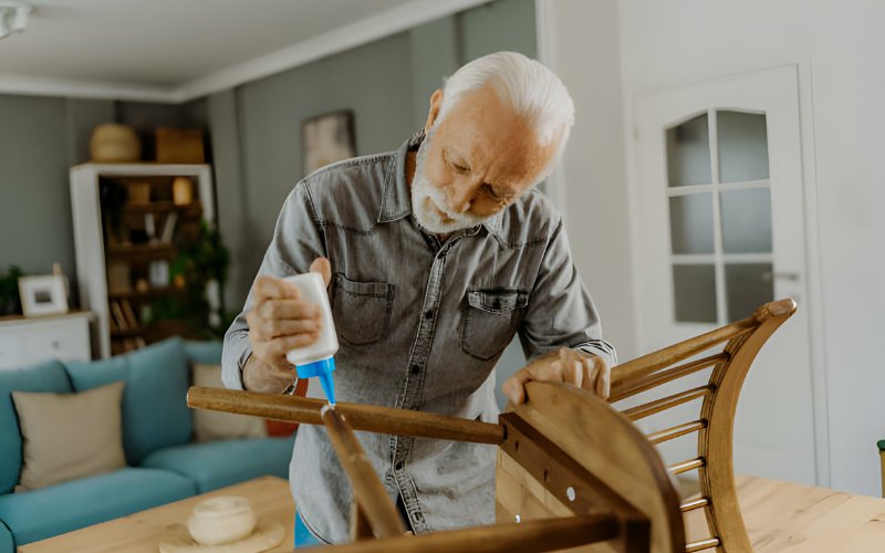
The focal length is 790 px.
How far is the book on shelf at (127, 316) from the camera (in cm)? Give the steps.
Edge pixels: (120, 298), (134, 330)
Real size: about 29.9 cm
Size in pixels = sqrt((134 - 120)^2 + (330 - 298)^2) = 35 px
Distance from the camera = focal length * real size / size in pixels = 790 * 29.9 / 35 = 674.9 cm
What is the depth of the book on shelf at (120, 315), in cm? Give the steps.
Edge pixels: (118, 299), (122, 333)
Real size: about 29.3 cm
Size in pixels = sqrt((122 - 118)^2 + (333 - 299)^2) = 34 px
Distance from the camera = focal length * real size / size in pixels = 790 * 29.3 / 34 = 680.8 cm
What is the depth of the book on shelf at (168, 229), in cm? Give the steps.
Edge pixels: (174, 211), (164, 243)
Real size: about 30.8 cm
Size in pixels = sqrt((174 - 164)^2 + (243 - 211)^2) = 34 px
Distance from the camera = focal length * real size / size in pixels = 790 * 30.8 / 34 = 715.6 cm
